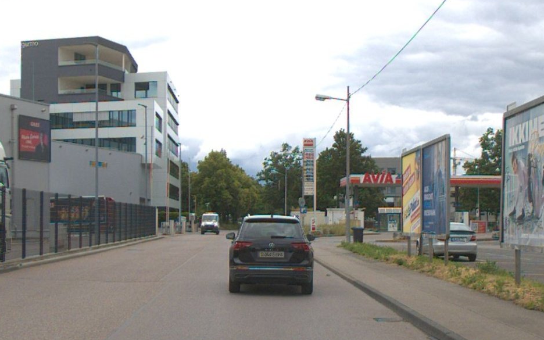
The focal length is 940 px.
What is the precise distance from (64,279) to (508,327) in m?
13.6

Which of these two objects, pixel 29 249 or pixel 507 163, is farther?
pixel 29 249

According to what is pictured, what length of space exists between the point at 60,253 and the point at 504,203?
19.1 meters

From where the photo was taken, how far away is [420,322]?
1458 centimetres

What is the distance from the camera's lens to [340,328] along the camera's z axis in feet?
44.7

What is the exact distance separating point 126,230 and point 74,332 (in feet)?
137

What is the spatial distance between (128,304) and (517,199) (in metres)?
8.27

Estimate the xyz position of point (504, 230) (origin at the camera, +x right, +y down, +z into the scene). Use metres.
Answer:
(5.00, 1.24, 20.13)

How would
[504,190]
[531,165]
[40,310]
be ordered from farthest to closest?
1. [504,190]
2. [531,165]
3. [40,310]

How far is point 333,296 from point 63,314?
6219 mm

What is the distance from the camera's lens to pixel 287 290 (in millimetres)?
20392

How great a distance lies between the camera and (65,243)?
118 ft

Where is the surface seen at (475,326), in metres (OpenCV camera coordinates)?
(2.81, 2.07, 12.89)

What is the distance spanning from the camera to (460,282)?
2130 centimetres

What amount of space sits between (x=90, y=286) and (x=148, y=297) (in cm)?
341

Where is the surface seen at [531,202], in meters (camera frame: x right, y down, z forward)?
(5.10, 0.61, 18.45)

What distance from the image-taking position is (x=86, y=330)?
41.5 ft

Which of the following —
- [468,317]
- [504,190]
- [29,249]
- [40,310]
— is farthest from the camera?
[29,249]

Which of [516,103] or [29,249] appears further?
[29,249]

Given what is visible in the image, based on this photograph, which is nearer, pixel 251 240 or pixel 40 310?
pixel 40 310

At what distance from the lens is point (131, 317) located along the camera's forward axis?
14574 millimetres

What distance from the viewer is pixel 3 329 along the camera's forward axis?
12704 mm

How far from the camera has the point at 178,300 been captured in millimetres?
17569
